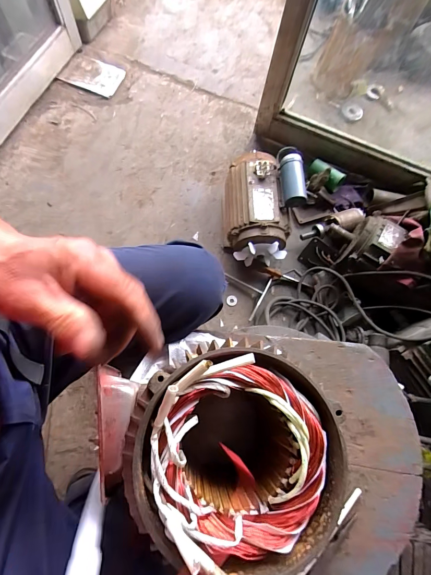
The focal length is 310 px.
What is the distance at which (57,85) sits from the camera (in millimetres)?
1066

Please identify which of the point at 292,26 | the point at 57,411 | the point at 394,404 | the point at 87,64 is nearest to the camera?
the point at 394,404

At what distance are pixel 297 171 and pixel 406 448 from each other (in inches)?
23.80

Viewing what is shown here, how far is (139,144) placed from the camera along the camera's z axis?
3.317 ft

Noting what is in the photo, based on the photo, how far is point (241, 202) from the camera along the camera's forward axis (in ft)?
2.557

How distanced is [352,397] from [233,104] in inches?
39.82

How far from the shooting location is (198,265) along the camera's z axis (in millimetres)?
402

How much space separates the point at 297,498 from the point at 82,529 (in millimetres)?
173

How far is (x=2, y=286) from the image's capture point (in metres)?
0.193

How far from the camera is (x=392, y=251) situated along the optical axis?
715 millimetres

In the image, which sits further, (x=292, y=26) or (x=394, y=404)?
(x=292, y=26)

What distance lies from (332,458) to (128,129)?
109.7 centimetres

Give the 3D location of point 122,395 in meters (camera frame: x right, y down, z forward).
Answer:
(-0.090, 0.104, 0.299)

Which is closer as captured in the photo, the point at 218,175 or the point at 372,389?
the point at 372,389

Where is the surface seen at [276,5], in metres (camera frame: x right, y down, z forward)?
(0.240, -1.102, 1.205)

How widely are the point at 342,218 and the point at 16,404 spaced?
2.795ft

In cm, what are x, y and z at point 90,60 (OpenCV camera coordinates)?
(-45.4, -82.5, 111.9)

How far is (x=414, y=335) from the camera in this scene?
0.697 m

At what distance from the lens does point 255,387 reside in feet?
0.851

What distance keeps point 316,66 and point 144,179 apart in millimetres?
736

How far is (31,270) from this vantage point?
197 mm

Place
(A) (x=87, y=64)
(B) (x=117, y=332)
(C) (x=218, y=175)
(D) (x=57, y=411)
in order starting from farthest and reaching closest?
1. (A) (x=87, y=64)
2. (C) (x=218, y=175)
3. (D) (x=57, y=411)
4. (B) (x=117, y=332)
